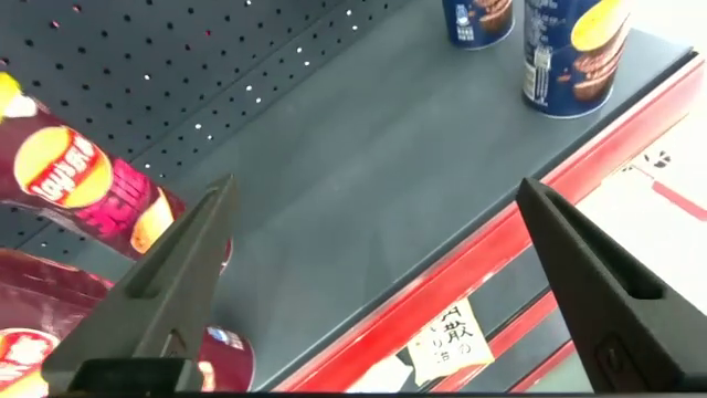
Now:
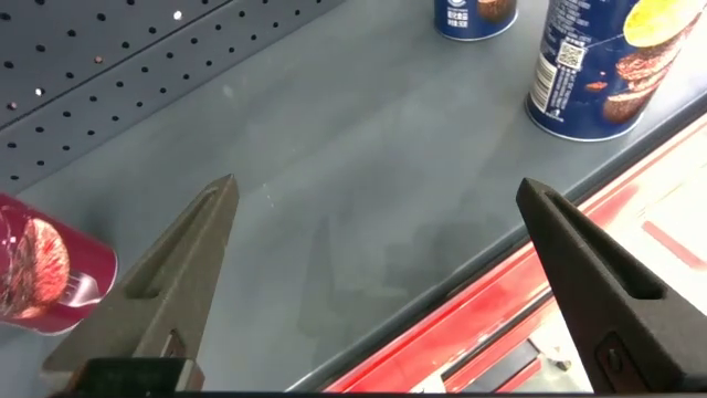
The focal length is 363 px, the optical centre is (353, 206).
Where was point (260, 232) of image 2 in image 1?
[331, 207]
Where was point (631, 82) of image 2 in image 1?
[588, 73]
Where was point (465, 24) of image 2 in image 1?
[472, 38]
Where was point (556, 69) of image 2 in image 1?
[535, 69]
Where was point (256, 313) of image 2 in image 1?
[336, 259]
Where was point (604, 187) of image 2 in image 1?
[578, 150]
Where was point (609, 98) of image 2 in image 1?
[575, 86]
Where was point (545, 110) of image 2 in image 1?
[534, 98]
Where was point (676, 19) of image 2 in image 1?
[605, 31]
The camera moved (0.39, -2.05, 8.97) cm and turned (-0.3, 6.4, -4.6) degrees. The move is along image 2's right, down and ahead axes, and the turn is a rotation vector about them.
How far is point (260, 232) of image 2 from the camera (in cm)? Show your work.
Same point in image 1: (331, 207)
Lens distortion: small
With the camera's turn undone = (331, 207) rotated by (0.3, -6.4, 4.6) degrees = (290, 202)
Shift in x = 290 - 260 = 30 px
Pixels from centre = 290 - 353 = -63 px
Depth = (focal length · move right - pixels from centre · move ahead) / shift = (363 · 0.39 - (-63) · 8.97) / 30 = (141.57 - (-565.11)) / 30 = 706.68 / 30 = 23.6 cm
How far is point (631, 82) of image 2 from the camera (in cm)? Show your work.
Same point in image 1: (588, 73)
Lens distortion: small
With the camera's turn undone = (588, 73) rotated by (0.3, -6.4, 4.6) degrees = (544, 96)
Shift in x = 544 - 631 = -87 px
Pixels from centre = 544 - 353 = 191 px
Depth = (focal length · move right - pixels from centre · move ahead) / shift = (363 · 0.39 - 191 · 8.97) / (-87) = (141.57 - 1713.27) / (-87) = -1571.7 / (-87) = 18.1 cm
